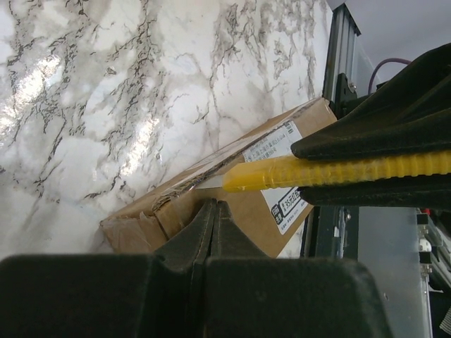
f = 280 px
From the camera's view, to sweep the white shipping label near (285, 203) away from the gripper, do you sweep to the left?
no
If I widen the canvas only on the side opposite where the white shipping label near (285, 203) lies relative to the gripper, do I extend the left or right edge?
left
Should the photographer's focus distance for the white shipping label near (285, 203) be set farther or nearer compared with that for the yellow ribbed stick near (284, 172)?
farther
